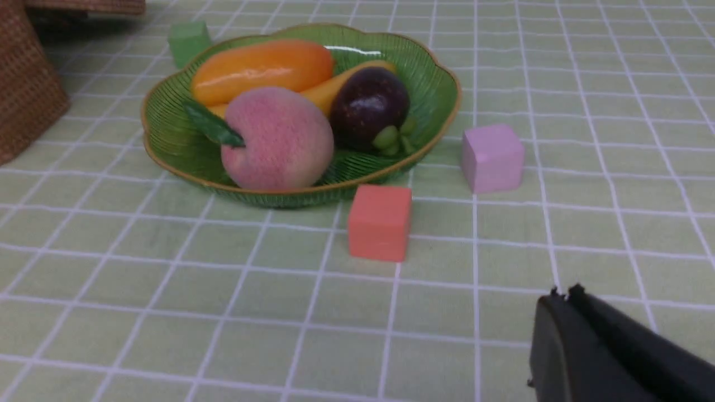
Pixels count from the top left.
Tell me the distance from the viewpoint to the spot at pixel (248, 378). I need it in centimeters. about 26.4 centimeters
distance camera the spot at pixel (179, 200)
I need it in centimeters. about 37.5 centimeters
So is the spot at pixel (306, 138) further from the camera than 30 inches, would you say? no
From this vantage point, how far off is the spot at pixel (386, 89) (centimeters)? about 36.9 centimeters
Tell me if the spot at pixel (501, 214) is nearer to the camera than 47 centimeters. yes
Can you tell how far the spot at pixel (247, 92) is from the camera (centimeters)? about 33.3 centimeters
